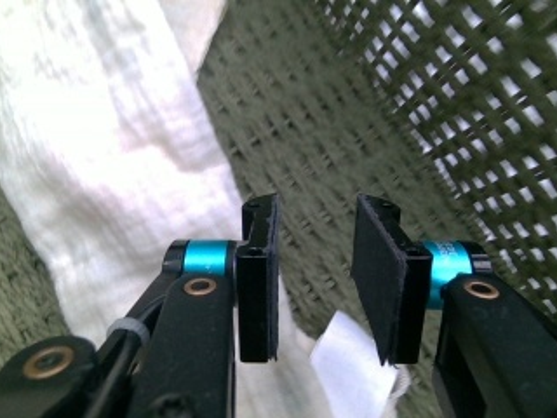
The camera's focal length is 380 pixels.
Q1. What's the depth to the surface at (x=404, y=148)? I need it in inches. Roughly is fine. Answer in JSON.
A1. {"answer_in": 7}

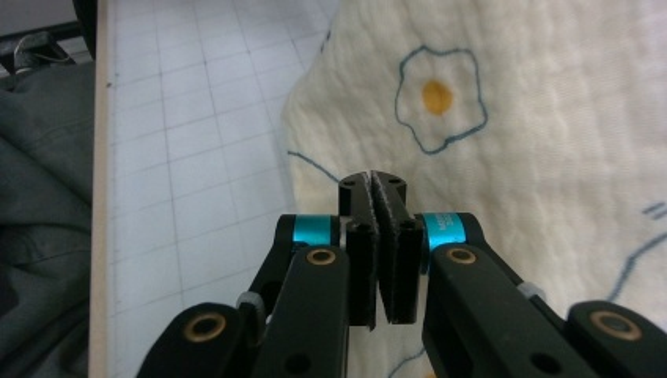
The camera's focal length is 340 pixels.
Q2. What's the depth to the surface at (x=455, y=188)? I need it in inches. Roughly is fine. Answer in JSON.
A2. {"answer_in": 5}

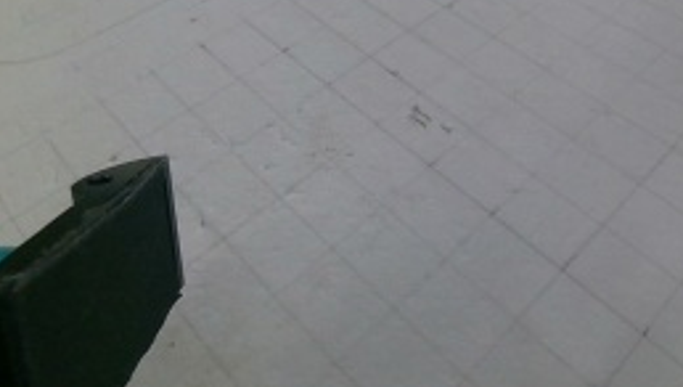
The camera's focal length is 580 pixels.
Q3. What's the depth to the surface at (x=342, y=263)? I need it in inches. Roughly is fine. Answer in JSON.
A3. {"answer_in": 6}

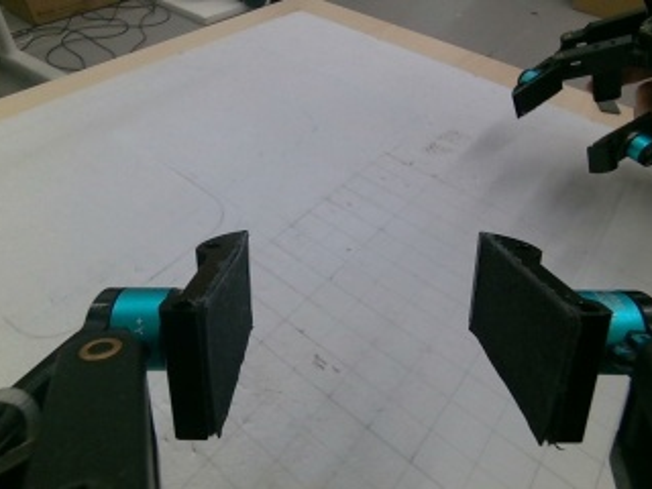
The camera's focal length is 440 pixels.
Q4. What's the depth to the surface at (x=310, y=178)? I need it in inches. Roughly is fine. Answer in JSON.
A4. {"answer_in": 13}

